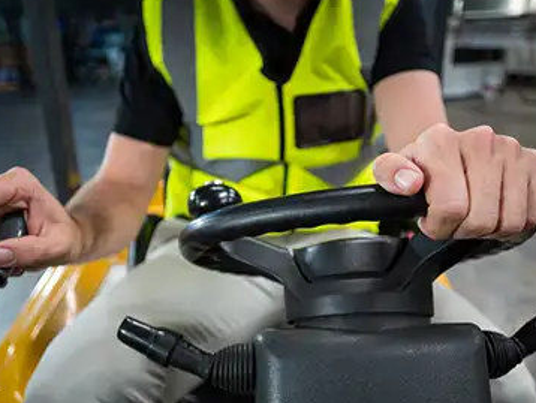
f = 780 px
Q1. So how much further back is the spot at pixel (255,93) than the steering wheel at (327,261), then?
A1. 13.2 inches, approximately.

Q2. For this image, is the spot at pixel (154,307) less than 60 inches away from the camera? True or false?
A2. True.

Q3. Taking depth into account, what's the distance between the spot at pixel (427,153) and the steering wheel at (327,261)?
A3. My estimate is 5.0 inches.

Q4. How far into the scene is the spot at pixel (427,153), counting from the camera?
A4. It's roughly 25.7 inches from the lens.

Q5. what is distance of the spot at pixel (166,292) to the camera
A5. Depth: 36.9 inches.

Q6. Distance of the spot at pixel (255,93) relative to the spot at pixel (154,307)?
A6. They're about 12.4 inches apart.

